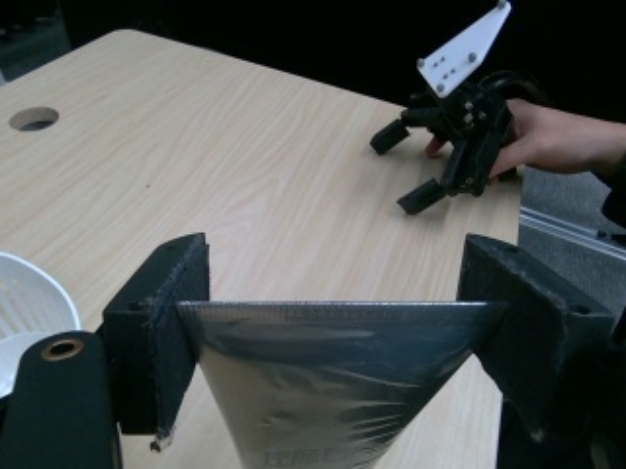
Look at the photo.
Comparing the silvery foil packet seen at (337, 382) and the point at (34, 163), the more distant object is the point at (34, 163).
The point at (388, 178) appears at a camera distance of forty-five centimetres.
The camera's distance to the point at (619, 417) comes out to six centimetres.
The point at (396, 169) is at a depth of forty-seven centimetres.
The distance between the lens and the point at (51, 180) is thirty-nine centimetres.
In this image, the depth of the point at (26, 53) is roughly one hundred eighty-seven centimetres.
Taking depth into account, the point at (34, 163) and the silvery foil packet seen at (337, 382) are forty-four centimetres apart.
